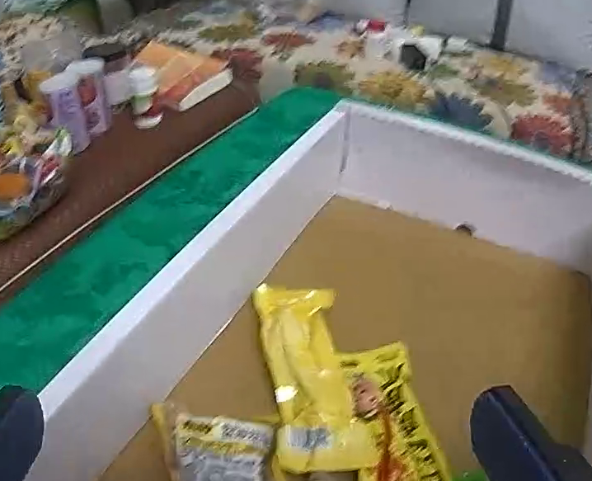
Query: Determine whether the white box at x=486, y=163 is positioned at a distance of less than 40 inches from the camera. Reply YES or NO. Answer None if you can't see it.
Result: YES
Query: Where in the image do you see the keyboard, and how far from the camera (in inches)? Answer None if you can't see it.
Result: None
